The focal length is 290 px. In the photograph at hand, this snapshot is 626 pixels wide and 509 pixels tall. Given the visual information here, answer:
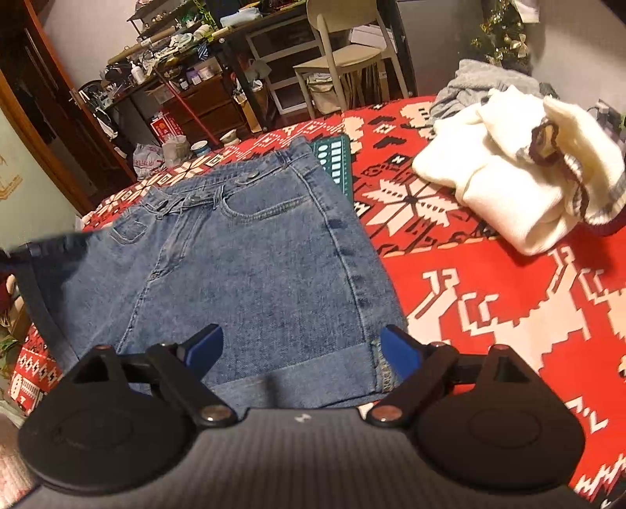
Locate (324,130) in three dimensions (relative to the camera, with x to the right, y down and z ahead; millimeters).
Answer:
(35, -200, 425)

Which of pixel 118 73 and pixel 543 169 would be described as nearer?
pixel 543 169

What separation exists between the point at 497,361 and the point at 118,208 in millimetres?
683

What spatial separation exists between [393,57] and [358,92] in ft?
1.704

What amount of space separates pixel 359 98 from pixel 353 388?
67.01 inches

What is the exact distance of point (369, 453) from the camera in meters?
0.043

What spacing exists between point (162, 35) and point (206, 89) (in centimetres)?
62.0

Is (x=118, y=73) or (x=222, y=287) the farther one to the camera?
(x=118, y=73)

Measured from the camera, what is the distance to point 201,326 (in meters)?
0.239

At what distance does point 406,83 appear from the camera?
1413 millimetres

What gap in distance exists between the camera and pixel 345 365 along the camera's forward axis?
177 millimetres

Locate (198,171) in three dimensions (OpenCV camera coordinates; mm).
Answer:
(-188, -157, 491)

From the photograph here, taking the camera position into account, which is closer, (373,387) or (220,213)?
(373,387)

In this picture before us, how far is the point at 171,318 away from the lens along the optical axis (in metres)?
0.257

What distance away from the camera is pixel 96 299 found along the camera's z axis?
332 mm

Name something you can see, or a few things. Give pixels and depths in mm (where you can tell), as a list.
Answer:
- green mat (333, 161): 349 mm
- red patterned blanket (509, 313): 162 mm
- grey garment (481, 78): 271 mm
- beige chair (337, 51)

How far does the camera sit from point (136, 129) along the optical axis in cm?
211.8

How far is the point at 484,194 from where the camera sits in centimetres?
19.9
